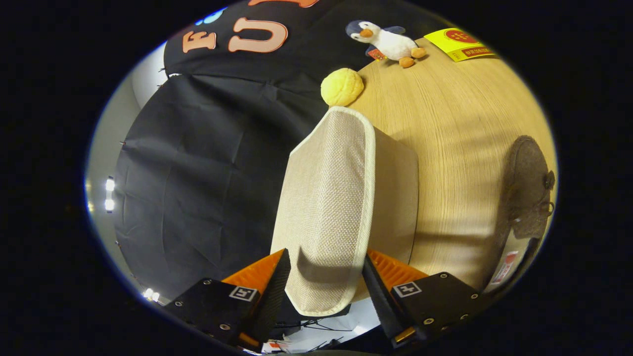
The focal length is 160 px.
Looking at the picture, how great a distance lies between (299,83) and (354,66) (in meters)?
0.379

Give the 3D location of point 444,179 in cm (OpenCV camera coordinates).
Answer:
(20.8, -1.0, 21.8)

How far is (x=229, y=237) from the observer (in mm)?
708

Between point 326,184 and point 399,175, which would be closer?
point 326,184

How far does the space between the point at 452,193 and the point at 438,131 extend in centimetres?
13.7

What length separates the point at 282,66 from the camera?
0.668 meters

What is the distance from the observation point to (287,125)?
93.6cm

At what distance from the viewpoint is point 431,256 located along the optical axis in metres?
0.200

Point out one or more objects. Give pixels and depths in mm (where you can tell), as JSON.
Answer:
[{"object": "yellow packet", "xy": [459, 43]}, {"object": "plush penguin", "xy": [388, 42]}, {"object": "dark grey felt shoe", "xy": [526, 188]}, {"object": "yellow ball", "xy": [342, 87], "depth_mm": 432}, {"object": "storage box", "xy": [395, 198], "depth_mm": 199}, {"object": "wooden table", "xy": [460, 128]}]

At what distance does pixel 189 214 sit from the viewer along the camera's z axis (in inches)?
24.34

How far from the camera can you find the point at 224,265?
2.187 ft

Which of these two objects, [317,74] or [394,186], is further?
[317,74]

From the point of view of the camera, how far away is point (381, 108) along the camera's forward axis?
38.6 centimetres

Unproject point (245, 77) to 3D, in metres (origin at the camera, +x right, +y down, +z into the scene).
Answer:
(-0.465, -0.752, 0.697)

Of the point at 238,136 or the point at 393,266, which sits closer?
the point at 393,266

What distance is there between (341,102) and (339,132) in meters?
0.435

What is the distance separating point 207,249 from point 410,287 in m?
0.935

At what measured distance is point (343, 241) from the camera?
0.123 m
